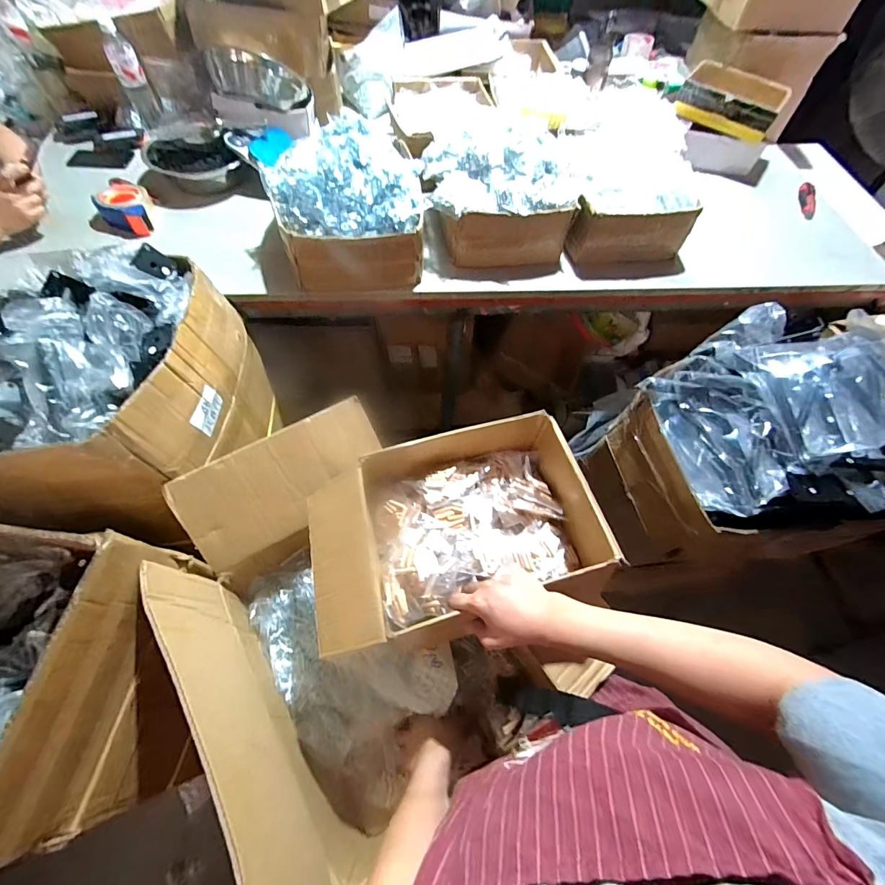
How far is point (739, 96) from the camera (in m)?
1.076
